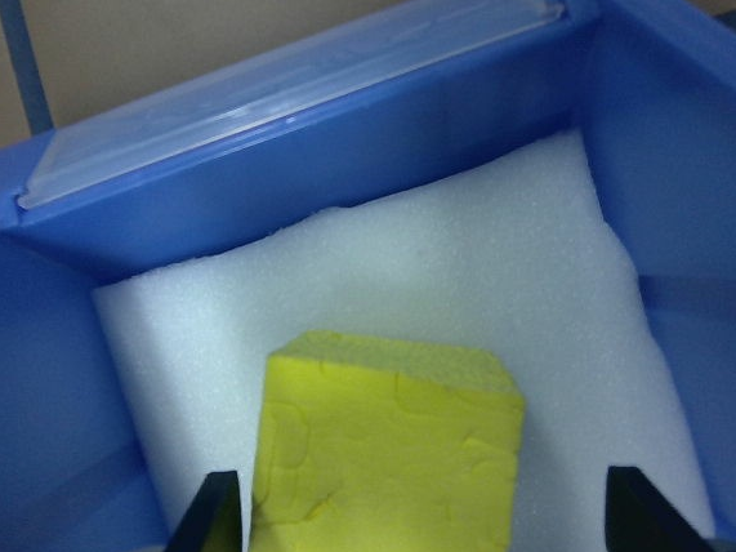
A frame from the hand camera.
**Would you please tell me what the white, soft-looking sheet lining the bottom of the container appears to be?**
A foam padding sheet

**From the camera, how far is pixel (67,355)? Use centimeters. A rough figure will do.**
Its depth is about 18cm.

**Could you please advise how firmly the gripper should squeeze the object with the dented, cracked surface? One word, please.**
Gently

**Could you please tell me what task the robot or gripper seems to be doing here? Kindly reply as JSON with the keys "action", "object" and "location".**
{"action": "picking up or placing", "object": "yellow block", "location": "blue bin lined with white padding"}

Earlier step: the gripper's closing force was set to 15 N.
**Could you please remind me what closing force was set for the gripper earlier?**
15 N

